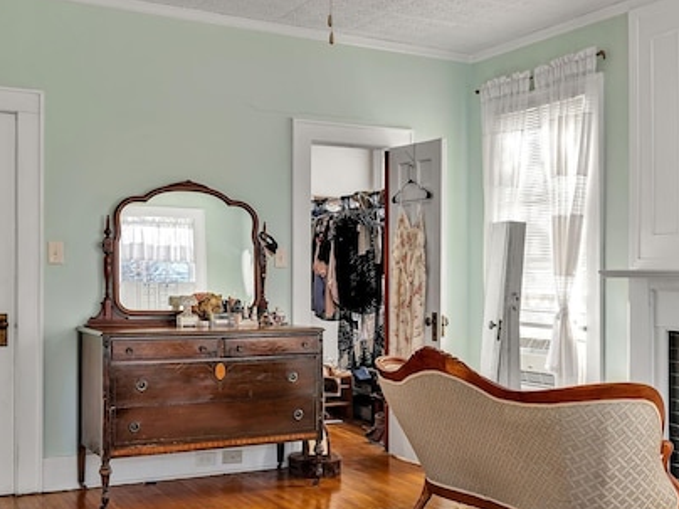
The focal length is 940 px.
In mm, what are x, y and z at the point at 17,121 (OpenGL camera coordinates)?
(-1729, 712, -5229)

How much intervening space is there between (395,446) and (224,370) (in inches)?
63.1

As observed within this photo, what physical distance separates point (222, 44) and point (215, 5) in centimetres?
30

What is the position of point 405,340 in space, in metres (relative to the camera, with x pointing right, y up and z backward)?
(0.44, -0.56, -6.10)

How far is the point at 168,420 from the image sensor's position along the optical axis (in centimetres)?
497

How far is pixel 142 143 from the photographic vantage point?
5544 millimetres

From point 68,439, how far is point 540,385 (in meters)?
2.84

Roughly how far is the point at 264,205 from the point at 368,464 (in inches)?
69.4

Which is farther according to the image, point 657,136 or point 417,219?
point 417,219

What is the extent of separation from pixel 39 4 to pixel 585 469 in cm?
388

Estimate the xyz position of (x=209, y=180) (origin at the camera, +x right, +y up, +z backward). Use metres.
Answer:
(-0.78, 0.44, -5.73)

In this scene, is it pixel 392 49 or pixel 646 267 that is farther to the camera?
pixel 392 49

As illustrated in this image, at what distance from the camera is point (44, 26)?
531 centimetres

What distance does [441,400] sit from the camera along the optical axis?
3.74 m

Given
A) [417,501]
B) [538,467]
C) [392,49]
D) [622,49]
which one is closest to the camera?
[538,467]

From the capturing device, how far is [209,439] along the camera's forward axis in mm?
5053

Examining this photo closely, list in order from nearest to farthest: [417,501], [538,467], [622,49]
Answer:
1. [538,467]
2. [417,501]
3. [622,49]

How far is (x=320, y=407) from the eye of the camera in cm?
538

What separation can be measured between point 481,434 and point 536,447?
31 centimetres

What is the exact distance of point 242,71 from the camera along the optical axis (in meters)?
5.86

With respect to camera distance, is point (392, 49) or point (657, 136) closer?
point (657, 136)

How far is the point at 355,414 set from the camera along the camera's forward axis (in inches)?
297

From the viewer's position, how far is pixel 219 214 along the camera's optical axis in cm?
574
